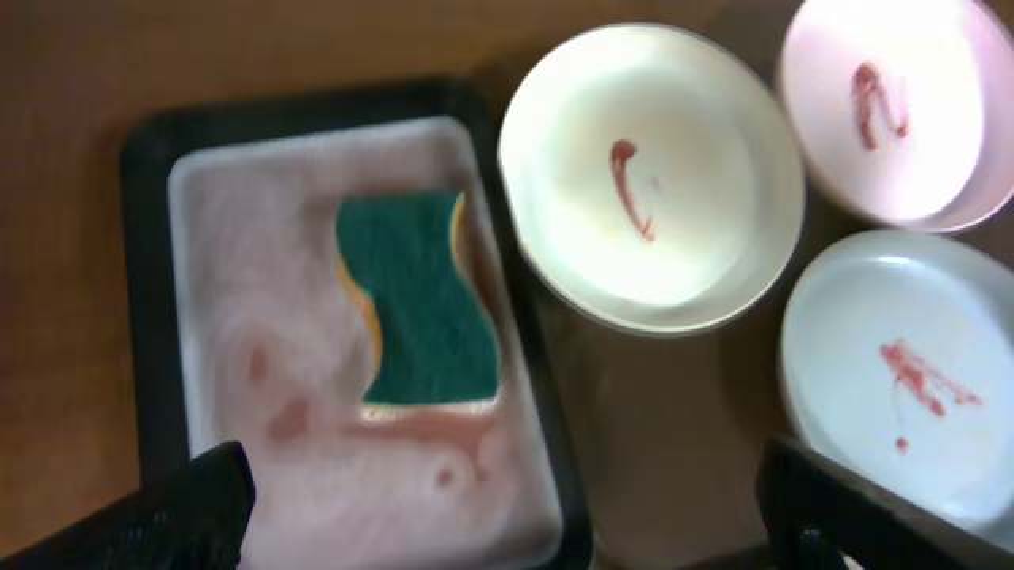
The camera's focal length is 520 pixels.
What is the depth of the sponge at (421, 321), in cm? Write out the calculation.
Actual span ≈ 11.0 cm
Edges: (396, 194), (438, 406)
Span in pixels = sqrt((438 - 396)^2 + (406 - 194)^2) = 216 px
Depth = focal length * actual span / span in pixels = 520 * 11.0 / 216 = 26.5 cm
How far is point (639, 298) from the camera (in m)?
0.30
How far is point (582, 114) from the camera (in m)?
0.32
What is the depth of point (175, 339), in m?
0.26
